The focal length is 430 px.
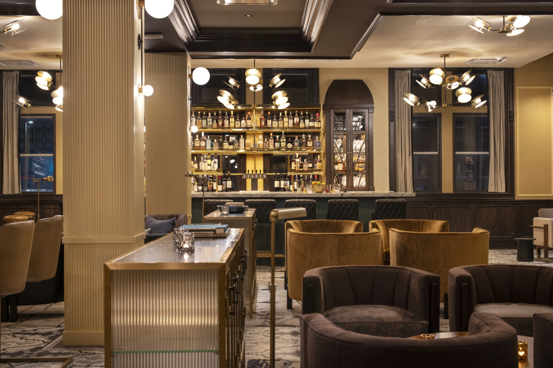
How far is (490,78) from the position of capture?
8996mm

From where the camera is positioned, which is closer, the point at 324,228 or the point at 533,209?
the point at 324,228

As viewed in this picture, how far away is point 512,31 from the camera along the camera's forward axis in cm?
566

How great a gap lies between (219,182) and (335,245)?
507 centimetres

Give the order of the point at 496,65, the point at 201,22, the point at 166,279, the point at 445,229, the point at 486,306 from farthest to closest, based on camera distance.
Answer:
the point at 496,65, the point at 201,22, the point at 445,229, the point at 486,306, the point at 166,279

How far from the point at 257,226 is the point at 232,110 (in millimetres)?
3013

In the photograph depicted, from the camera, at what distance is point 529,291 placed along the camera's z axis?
299 centimetres

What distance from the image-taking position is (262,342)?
345 cm

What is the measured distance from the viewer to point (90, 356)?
317 cm

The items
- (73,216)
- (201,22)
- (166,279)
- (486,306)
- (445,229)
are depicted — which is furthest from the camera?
(201,22)

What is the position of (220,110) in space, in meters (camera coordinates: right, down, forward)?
(-1.12, -1.48, 8.66)

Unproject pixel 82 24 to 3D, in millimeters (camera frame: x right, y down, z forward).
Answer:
(-1568, -1292, 3467)

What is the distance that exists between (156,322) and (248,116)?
7320mm

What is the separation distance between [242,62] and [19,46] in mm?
3859

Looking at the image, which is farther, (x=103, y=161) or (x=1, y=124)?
(x=1, y=124)

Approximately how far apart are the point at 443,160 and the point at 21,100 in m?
8.14

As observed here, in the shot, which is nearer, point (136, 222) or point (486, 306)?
point (486, 306)

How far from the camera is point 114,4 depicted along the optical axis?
3460mm

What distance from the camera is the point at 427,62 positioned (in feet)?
28.2

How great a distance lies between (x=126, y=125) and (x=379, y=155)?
21.6 ft

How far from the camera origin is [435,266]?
3.90 metres

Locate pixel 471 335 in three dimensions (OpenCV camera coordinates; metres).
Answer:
(0.74, 0.57, 1.63)

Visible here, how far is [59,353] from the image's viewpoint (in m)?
3.23
